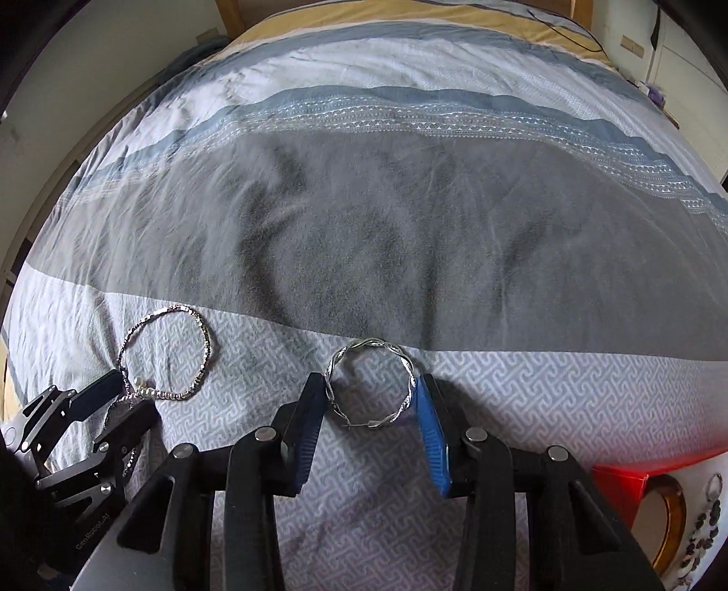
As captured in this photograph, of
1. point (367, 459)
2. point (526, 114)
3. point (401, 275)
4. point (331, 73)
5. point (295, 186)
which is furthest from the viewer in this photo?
point (331, 73)

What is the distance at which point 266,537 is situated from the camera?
1.59 inches

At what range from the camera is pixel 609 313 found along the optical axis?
0.328 ft

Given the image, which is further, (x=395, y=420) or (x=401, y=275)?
(x=401, y=275)

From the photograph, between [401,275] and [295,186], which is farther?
[295,186]

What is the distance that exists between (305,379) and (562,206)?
16.9 cm

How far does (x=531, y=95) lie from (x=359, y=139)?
0.730ft

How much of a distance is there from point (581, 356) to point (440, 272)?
0.076 meters

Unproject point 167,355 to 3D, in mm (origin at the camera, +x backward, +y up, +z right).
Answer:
(-123, -25, -111)

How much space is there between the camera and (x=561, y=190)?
136 mm

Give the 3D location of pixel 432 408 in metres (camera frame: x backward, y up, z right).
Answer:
(-0.087, -0.033, 0.020)

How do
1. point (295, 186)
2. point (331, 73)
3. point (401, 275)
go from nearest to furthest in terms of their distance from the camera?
point (401, 275), point (295, 186), point (331, 73)

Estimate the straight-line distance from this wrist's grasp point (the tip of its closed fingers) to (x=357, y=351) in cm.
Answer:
2.5

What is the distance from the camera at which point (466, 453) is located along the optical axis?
70 millimetres

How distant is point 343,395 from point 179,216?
0.180 m

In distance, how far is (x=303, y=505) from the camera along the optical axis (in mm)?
91

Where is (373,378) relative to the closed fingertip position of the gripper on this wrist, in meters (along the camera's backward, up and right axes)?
(0.020, 0.009, 0.000)

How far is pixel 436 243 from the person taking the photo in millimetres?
128

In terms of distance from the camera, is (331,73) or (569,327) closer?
(569,327)

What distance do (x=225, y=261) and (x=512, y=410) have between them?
0.519ft

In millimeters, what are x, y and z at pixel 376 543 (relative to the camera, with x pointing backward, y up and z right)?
(-82, -93, 2)

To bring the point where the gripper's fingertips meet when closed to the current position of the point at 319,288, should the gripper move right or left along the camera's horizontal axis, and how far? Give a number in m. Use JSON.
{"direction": "left", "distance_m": 0.025}

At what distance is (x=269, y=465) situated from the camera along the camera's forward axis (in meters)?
0.066

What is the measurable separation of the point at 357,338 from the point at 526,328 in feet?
0.237

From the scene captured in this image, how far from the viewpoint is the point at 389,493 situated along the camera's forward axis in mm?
91

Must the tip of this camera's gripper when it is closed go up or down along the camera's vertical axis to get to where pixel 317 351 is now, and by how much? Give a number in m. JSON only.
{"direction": "up", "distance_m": 0.019}

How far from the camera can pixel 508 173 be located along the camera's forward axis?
14.5 centimetres
